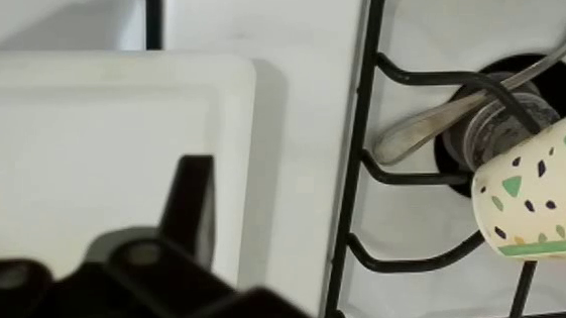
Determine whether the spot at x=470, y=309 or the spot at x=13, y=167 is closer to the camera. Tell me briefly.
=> That would be the spot at x=13, y=167.
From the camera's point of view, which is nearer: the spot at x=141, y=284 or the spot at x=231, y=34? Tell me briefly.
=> The spot at x=141, y=284.
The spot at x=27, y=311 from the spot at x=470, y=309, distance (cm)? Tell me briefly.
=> I get 41.9 centimetres.
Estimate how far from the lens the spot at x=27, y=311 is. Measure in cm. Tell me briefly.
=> It's roughly 10.1 centimetres from the lens.
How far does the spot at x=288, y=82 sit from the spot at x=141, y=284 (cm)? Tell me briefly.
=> Straight line: 27.3 centimetres.
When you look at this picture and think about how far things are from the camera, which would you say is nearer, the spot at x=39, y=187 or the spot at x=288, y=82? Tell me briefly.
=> The spot at x=39, y=187 is closest.
